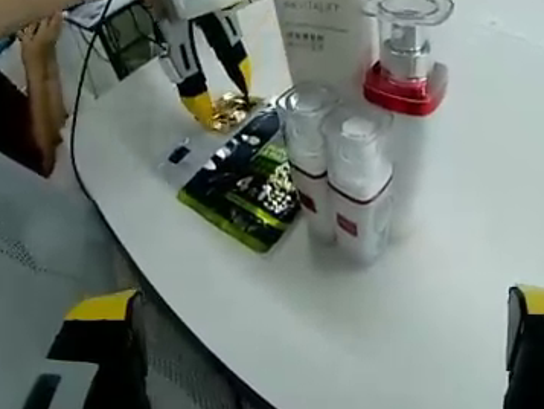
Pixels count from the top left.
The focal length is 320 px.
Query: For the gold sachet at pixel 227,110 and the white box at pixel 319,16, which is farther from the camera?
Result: gold sachet
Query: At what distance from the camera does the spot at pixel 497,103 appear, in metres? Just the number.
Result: 0.279
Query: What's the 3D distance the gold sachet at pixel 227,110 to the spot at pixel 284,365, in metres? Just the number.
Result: 0.274
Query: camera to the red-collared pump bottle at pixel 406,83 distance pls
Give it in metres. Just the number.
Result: 0.129
